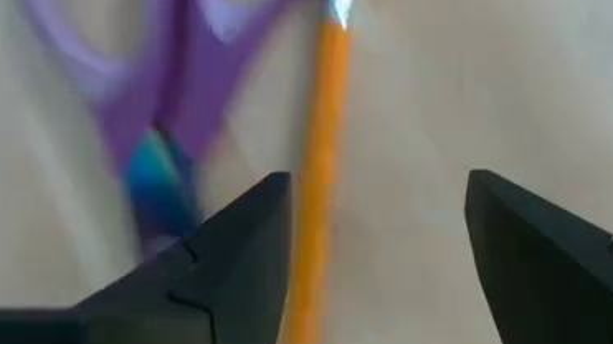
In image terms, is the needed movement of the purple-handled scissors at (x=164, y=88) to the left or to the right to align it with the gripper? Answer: right
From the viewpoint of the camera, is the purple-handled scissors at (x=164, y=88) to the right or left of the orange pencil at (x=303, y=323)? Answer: left
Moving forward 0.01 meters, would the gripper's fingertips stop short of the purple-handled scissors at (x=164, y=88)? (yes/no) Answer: Yes.
